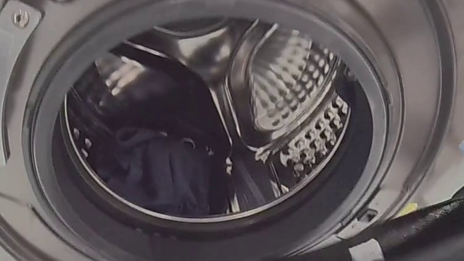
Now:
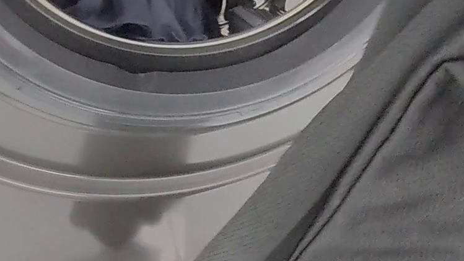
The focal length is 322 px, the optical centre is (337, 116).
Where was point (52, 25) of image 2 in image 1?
[110, 207]
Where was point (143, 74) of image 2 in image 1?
[164, 241]
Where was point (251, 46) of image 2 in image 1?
[238, 226]
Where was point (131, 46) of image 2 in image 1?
[159, 219]
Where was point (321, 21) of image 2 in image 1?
[281, 220]
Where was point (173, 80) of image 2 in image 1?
[182, 249]
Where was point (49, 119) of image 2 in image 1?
out of view
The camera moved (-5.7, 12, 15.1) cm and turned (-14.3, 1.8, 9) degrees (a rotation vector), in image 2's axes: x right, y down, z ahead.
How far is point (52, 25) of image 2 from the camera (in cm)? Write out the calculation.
Match in image 1: (110, 207)
Lens distortion: too large to triangulate
Depth ≈ 16.1 cm
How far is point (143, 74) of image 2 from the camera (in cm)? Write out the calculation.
Match in image 1: (164, 241)
Lens distortion: too large to triangulate
Depth ≈ 20.5 cm
